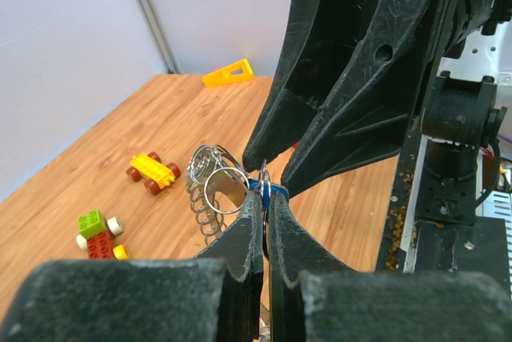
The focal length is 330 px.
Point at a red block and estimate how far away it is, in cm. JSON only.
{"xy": [99, 243], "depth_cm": 47.5}
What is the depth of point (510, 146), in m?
0.500
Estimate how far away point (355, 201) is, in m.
0.483
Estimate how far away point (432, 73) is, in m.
0.174
